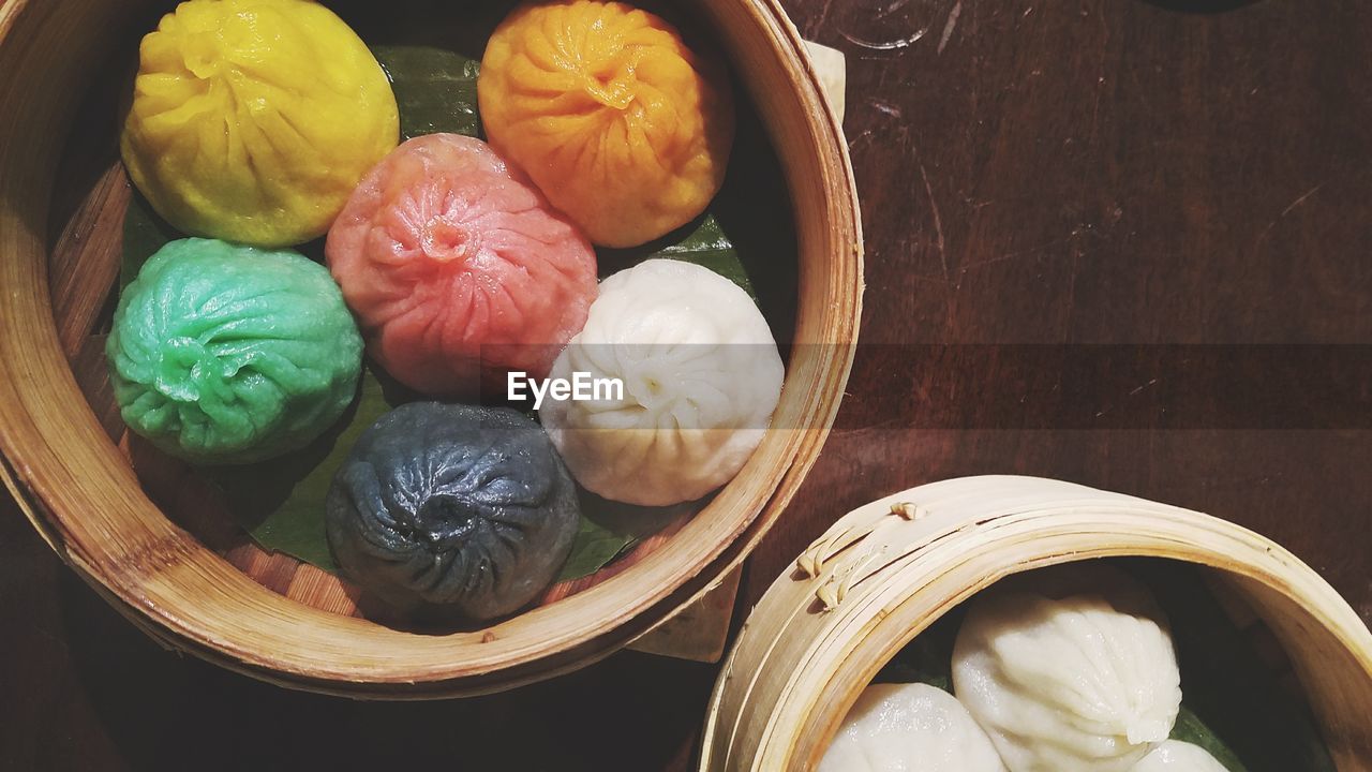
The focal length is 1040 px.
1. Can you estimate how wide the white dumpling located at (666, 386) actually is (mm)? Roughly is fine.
52 mm
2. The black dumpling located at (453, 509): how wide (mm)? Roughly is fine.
51 mm
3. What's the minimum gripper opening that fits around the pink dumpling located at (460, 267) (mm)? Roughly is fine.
55 mm
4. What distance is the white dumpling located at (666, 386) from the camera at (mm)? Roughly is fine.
212 mm
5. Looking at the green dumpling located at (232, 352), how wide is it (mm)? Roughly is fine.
51 mm
